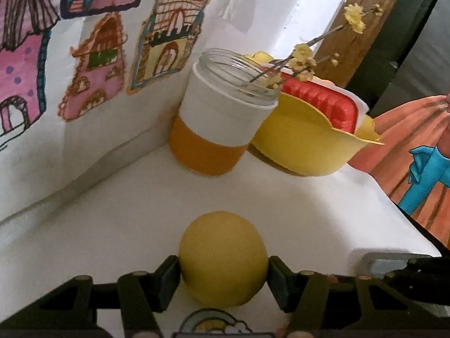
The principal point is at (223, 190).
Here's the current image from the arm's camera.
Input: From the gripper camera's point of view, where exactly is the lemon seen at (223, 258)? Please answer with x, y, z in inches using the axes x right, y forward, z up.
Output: (0.0, 5.1, -1.2)
